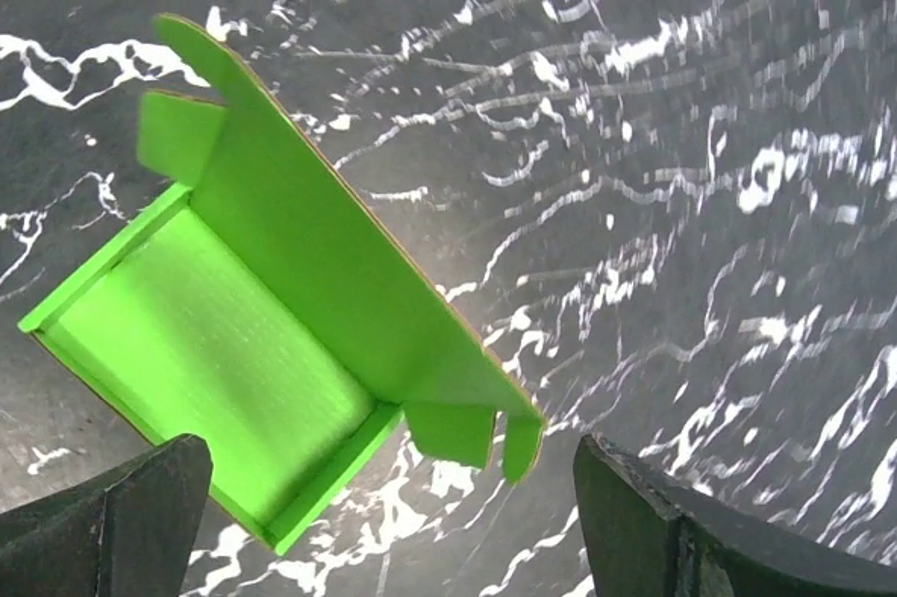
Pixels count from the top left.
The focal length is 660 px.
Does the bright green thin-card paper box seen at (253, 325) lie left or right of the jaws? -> Left
